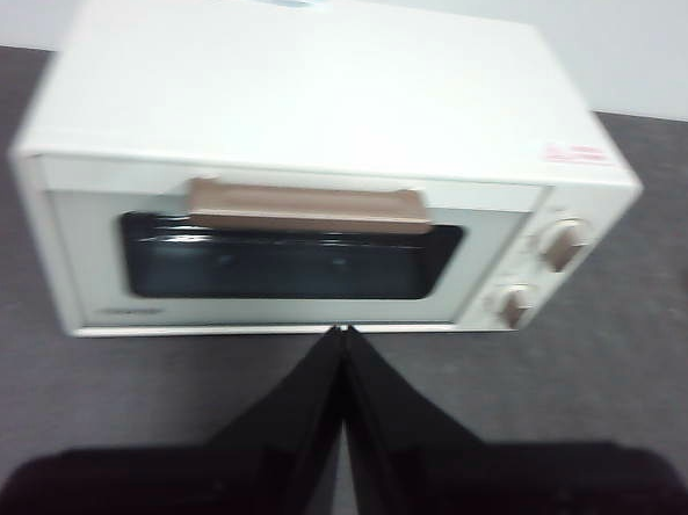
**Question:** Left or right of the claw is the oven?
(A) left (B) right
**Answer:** (A) left

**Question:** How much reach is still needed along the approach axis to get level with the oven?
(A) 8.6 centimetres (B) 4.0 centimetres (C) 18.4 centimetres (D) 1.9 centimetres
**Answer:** (C) 18.4 centimetres

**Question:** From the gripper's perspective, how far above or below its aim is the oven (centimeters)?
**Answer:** 0.5 centimetres up

